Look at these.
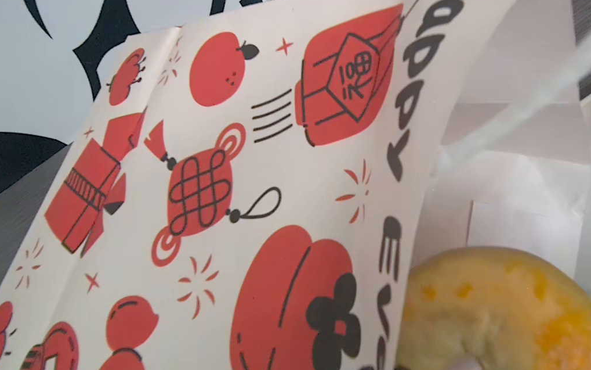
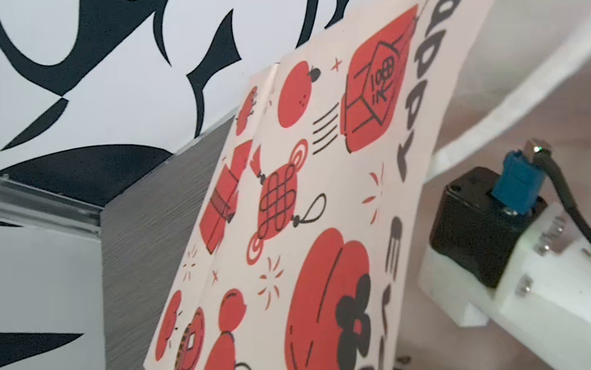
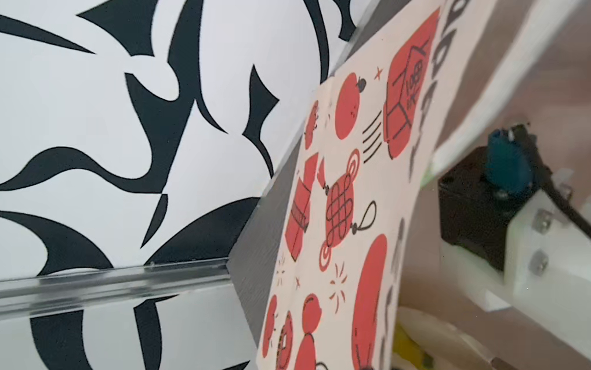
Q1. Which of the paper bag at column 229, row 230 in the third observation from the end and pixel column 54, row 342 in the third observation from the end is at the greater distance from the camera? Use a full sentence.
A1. Seen from the camera, of the paper bag at column 229, row 230 in the third observation from the end and pixel column 54, row 342 in the third observation from the end the further one is pixel column 54, row 342 in the third observation from the end.

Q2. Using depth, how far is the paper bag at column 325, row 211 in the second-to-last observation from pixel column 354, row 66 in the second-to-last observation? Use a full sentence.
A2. The distance separating the paper bag at column 325, row 211 in the second-to-last observation and pixel column 354, row 66 in the second-to-last observation is roughly 2.2 inches.

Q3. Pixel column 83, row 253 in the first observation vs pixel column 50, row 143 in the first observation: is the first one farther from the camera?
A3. Nope.

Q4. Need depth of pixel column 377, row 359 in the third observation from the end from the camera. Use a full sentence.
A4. The distance between the lens and pixel column 377, row 359 in the third observation from the end is 3.4 inches.

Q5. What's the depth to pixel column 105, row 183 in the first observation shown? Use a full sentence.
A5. Seen from the camera, pixel column 105, row 183 in the first observation shown lies at a depth of 8.9 inches.

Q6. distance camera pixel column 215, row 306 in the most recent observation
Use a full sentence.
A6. Seen from the camera, pixel column 215, row 306 in the most recent observation lies at a depth of 26.6 inches.

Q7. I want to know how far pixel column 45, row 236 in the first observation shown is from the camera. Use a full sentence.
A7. The distance between the lens and pixel column 45, row 236 in the first observation shown is 9.6 inches.

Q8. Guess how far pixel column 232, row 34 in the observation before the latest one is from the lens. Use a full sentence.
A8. The distance between the camera and pixel column 232, row 34 in the observation before the latest one comes out to 17.9 inches.

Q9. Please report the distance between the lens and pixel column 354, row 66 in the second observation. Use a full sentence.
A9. The range from the camera to pixel column 354, row 66 in the second observation is 5.9 inches.

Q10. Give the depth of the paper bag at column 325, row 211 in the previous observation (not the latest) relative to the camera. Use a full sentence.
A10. Looking through the camera, the paper bag at column 325, row 211 in the previous observation (not the latest) is about 5.3 inches away.

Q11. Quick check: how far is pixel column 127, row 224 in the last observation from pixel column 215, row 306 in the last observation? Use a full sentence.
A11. In the real scene, pixel column 127, row 224 in the last observation and pixel column 215, row 306 in the last observation are separated by 7.8 inches, point to point.

